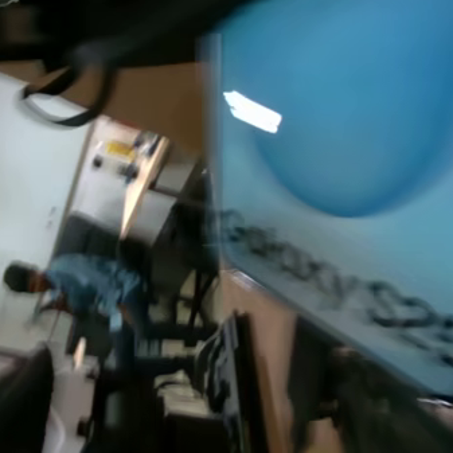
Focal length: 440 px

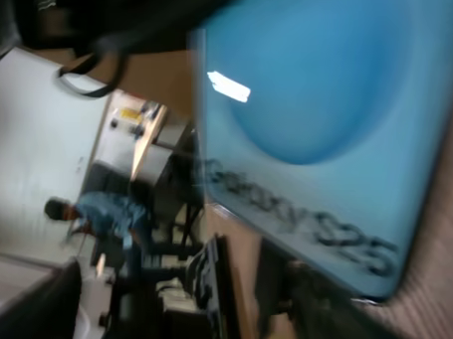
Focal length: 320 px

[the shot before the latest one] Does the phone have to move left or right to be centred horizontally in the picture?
left
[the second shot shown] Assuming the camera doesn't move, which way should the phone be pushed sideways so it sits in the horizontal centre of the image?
left
